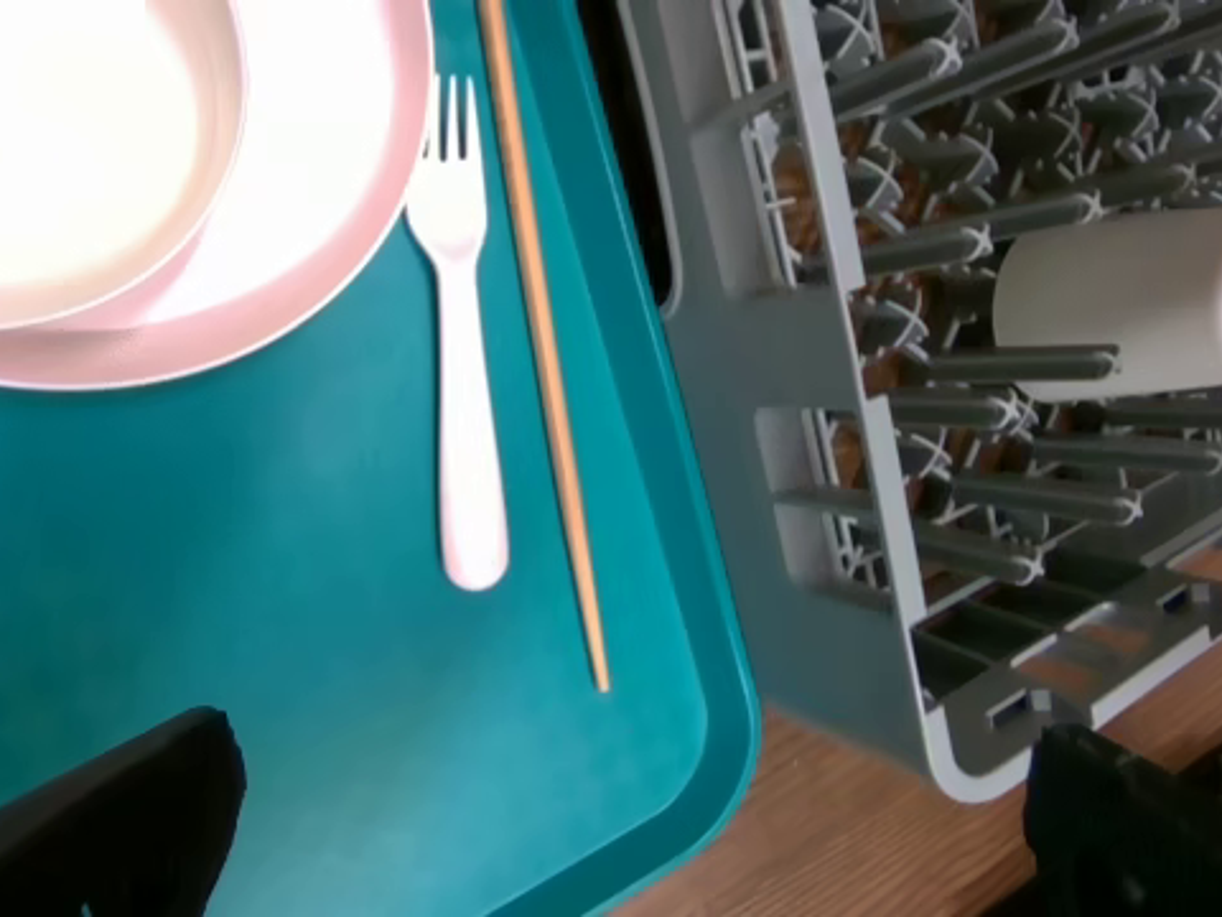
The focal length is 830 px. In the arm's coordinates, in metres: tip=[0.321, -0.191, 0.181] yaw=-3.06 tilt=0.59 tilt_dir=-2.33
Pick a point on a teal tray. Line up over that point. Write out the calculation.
Teal tray: at (115, 559)
Going straight down, the gripper lands at: (371, 524)
Gap right in the picture ≈ -0.071 m
Gap up in the picture ≈ -0.005 m
Picture right, in the arm's axes = (cos(yaw), sin(yaw)) = (cos(-3.06), sin(-3.06)) = (-0.997, -0.082)
Picture up, in the arm's axes = (-sin(yaw), cos(yaw)) = (0.082, -0.997)
Move = gap right * picture right + gap up * picture up = -0.071 * (-0.997, -0.082) + (-0.005) * (0.082, -0.997) = (0.070, 0.011) m
Target = tip + move = (0.321, -0.191) + (0.070, 0.011) = (0.391, -0.180) m
Length of the move = sqrt(0.070^2 + 0.011^2) = 0.071 m
Already lined up (within 0.02 m)? 0.071 >= 0.02, so no
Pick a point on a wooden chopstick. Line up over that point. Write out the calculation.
Wooden chopstick: at (540, 317)
Going straight down, the gripper lands at: (371, 524)
Gap right in the picture ≈ 0.055 m
Gap up in the picture ≈ 0.068 m
Picture right, in the arm's axes = (cos(yaw), sin(yaw)) = (cos(-3.06), sin(-3.06)) = (-0.997, -0.082)
Picture up, in the arm's axes = (-sin(yaw), cos(yaw)) = (0.082, -0.997)
Move = gap right * picture right + gap up * picture up = 0.055 * (-0.997, -0.082) + 0.068 * (0.082, -0.997) = (-0.049, -0.072) m
Target = tip + move = (0.321, -0.191) + (-0.049, -0.072) = (0.272, -0.263) m
Length of the move = sqrt((-0.049)^2 + (-0.072)^2) = 0.087 m
Already lined up (within 0.02 m)? 0.087 >= 0.02, so no
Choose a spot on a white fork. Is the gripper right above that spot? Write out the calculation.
White fork: at (449, 187)
Going straight down, the gripper lands at: (371, 524)
Gap right in the picture ≈ 0.024 m
Gap up in the picture ≈ 0.105 m
Picture right, in the arm's axes = (cos(yaw), sin(yaw)) = (cos(-3.06), sin(-3.06)) = (-0.997, -0.082)
Picture up, in the arm's axes = (-sin(yaw), cos(yaw)) = (0.082, -0.997)
Move = gap right * picture right + gap up * picture up = 0.024 * (-0.997, -0.082) + 0.105 * (0.082, -0.997) = (-0.015, -0.107) m
Target = tip + move = (0.321, -0.191) + (-0.015, -0.107) = (0.306, -0.298) m
Length of the move = sqrt((-0.015)^2 + (-0.107)^2) = 0.108 m
Lined up (within 0.02 m)? 0.108 >= 0.02, so no
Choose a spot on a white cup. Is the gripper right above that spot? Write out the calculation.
White cup: at (1179, 284)
Going straight down, the gripper lands at: (371, 524)
Gap right in the picture ≈ 0.241 m
Gap up in the picture ≈ 0.080 m
Picture right, in the arm's axes = (cos(yaw), sin(yaw)) = (cos(-3.06), sin(-3.06)) = (-0.997, -0.082)
Picture up, in the arm's axes = (-sin(yaw), cos(yaw)) = (0.082, -0.997)
Move = gap right * picture right + gap up * picture up = 0.241 * (-0.997, -0.082) + 0.080 * (0.082, -0.997) = (-0.234, -0.100) m
Target = tip + move = (0.321, -0.191) + (-0.234, -0.100) = (0.087, -0.291) m
Length of the move = sqrt((-0.234)^2 + (-0.100)^2) = 0.254 m
Lined up (within 0.02 m)? 0.254 >= 0.02, so no
